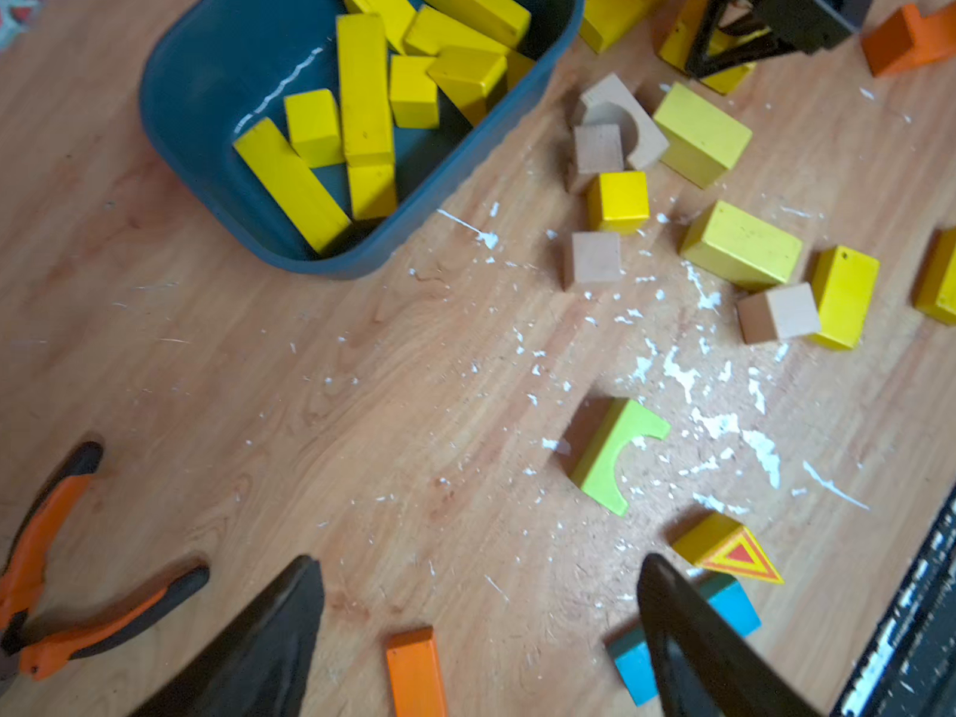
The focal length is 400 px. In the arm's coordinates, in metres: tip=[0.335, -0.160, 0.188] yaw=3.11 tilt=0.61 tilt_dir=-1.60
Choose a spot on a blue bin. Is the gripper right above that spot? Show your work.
Blue bin: pixel (221, 61)
Spot straight below the gripper: (477, 467)
Gap right in the image ≈ -0.157 m
Gap up in the image ≈ 0.235 m
Image right, in the arm's axes = (cos(yaw), sin(yaw)) = (cos(3.11), sin(3.11)) = (-1.000, 0.032)
Image up, in the arm's axes = (-sin(yaw), cos(yaw)) = (-0.032, -1.000)
Move = gap right × image right + gap up × image up = -0.157 × (-1.000, 0.032) + 0.235 × (-0.032, -1.000) = (0.149, -0.240) m
Goal = tip + move = (0.335, -0.160) + (0.149, -0.240) = (0.484, -0.400) m
Length of the move = √(0.149² + (-0.240)²) = 0.282 m
Lined up (within 0.02 m)? 0.282 ≥ 0.02, so no
